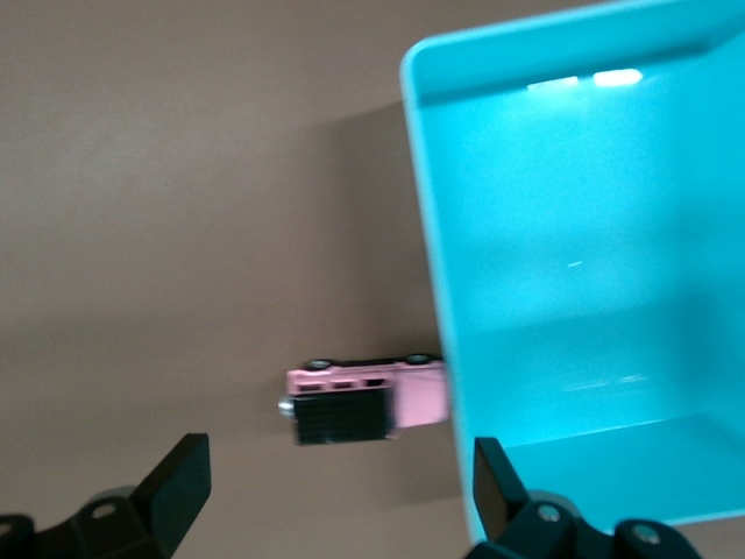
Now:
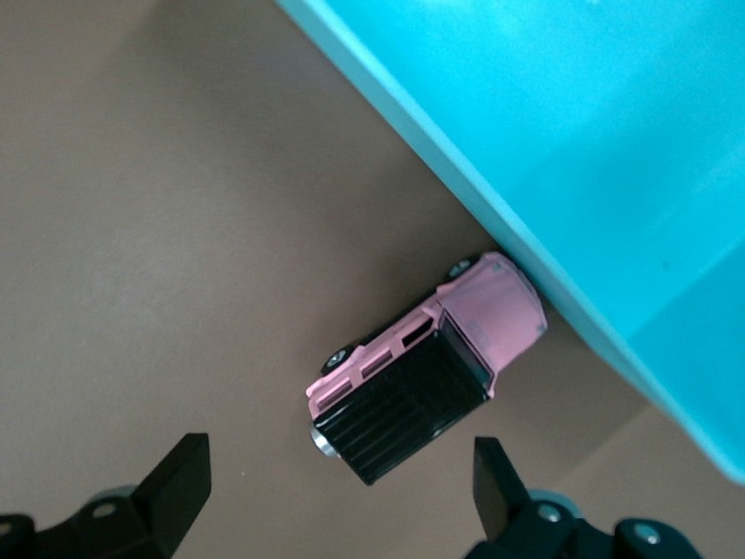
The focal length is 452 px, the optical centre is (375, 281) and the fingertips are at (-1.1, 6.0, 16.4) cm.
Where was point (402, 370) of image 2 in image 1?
[355, 398]
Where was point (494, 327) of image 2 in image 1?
[415, 403]
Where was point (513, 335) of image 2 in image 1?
[421, 413]
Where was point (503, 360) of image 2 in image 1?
[408, 423]
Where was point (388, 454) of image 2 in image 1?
[320, 435]
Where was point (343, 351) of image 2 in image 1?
[326, 362]
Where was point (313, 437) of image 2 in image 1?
[280, 400]
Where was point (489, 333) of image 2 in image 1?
[411, 404]
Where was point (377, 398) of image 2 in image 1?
[332, 404]
